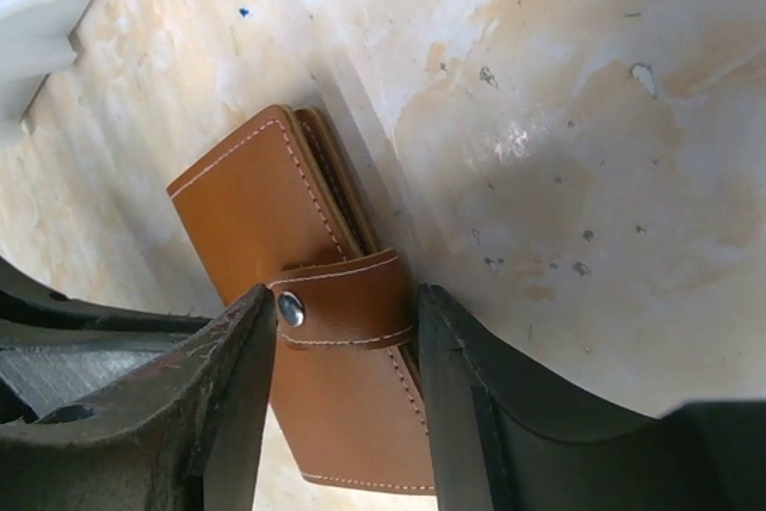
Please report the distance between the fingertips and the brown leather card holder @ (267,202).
3.3 cm
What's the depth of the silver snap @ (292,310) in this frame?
15.7 cm
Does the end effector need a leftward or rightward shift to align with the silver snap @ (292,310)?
left
